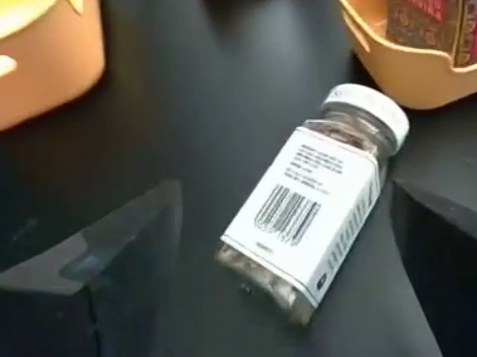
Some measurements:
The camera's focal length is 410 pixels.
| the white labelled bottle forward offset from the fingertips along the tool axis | 2.2 inches |
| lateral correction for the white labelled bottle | Right by 0.6 inches |
